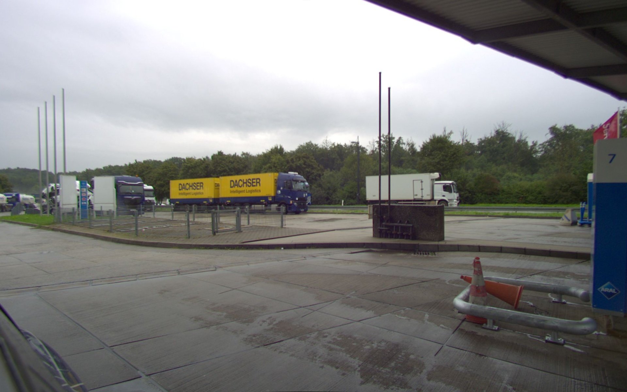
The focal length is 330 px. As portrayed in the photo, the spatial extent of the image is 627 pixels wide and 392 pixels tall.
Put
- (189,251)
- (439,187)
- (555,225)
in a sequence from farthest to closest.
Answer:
1. (439,187)
2. (555,225)
3. (189,251)

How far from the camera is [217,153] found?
65479mm

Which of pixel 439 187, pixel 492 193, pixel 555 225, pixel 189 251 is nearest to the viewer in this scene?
pixel 189 251

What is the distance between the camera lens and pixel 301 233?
1227 centimetres

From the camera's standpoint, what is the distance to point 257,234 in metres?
12.0

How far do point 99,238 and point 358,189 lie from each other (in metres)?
34.8

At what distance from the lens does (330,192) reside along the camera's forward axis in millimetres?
52654

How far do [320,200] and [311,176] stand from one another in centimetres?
527

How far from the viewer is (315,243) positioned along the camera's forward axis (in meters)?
9.59

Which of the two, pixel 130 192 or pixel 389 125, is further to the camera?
pixel 130 192

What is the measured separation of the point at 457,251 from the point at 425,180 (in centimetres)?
2840

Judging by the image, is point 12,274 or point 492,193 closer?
point 12,274

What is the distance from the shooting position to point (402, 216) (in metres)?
10.2

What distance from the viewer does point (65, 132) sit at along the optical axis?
2526 cm

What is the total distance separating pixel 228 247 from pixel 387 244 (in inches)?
185

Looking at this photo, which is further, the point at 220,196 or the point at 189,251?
the point at 220,196

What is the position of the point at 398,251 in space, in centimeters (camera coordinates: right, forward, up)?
(255, 925, -155)

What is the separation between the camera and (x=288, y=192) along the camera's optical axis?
30611 mm

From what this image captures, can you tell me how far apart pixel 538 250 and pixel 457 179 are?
115 ft

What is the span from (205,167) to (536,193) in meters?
51.6

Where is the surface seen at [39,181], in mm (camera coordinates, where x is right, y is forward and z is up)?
(-24686, 29911, 1168)

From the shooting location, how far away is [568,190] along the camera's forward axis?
35707mm

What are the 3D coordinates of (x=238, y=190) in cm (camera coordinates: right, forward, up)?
(-739, 3432, 40)
